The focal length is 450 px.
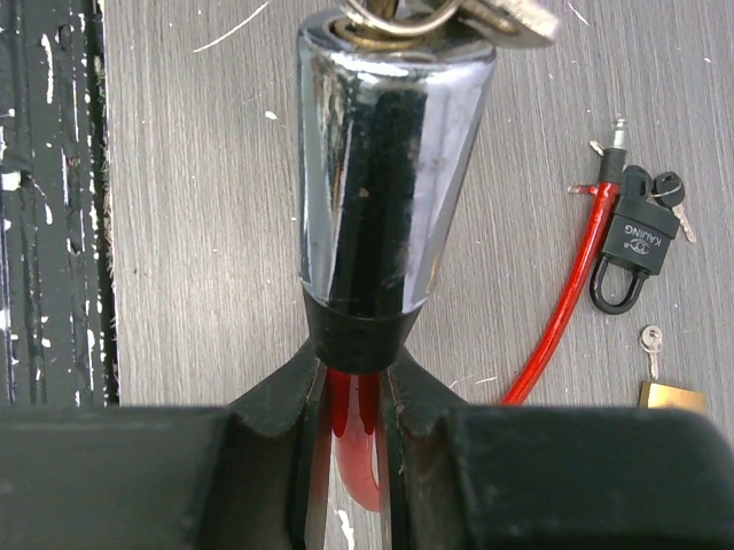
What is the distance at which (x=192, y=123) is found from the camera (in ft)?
1.07

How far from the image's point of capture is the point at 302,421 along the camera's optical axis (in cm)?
7.4

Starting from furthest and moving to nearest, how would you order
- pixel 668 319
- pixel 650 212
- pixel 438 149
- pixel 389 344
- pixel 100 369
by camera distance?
pixel 668 319 → pixel 650 212 → pixel 100 369 → pixel 389 344 → pixel 438 149

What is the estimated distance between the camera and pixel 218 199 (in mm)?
327

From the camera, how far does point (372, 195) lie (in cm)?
6.0

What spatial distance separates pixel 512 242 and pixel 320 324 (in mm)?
298

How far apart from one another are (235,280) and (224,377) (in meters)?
0.07

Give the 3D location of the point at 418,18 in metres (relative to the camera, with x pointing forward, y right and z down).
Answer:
(0.055, 0.007, -0.032)

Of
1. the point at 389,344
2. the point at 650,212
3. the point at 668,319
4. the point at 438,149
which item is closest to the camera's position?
the point at 438,149

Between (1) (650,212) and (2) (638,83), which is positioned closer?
(1) (650,212)

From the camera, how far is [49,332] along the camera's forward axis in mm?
306

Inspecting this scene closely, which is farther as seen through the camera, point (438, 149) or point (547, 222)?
point (547, 222)

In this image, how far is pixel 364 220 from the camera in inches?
2.48

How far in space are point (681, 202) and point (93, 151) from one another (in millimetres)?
465

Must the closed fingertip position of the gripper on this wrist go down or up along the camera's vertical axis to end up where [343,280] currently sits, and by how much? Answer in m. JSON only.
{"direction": "up", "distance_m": 0.018}

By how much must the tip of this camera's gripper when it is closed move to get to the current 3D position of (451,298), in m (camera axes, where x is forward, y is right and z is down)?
(0.195, 0.071, -0.004)

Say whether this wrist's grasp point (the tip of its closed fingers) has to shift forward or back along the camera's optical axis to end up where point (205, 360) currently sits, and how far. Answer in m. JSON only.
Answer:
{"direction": "forward", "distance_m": 0.170}

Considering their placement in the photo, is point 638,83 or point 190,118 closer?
point 190,118

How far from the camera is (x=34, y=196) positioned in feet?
1.02

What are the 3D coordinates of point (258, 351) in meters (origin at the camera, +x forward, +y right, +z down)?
(0.324, -0.074, 0.051)

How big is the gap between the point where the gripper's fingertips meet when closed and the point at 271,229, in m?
0.20

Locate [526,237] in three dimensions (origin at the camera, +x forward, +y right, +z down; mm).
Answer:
(355, 131, -34)

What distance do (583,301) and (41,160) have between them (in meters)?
0.42

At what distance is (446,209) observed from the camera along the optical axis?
2.61 inches

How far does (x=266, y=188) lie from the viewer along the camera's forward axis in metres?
0.33

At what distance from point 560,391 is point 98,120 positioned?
0.40 metres

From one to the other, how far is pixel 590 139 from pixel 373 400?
350 mm
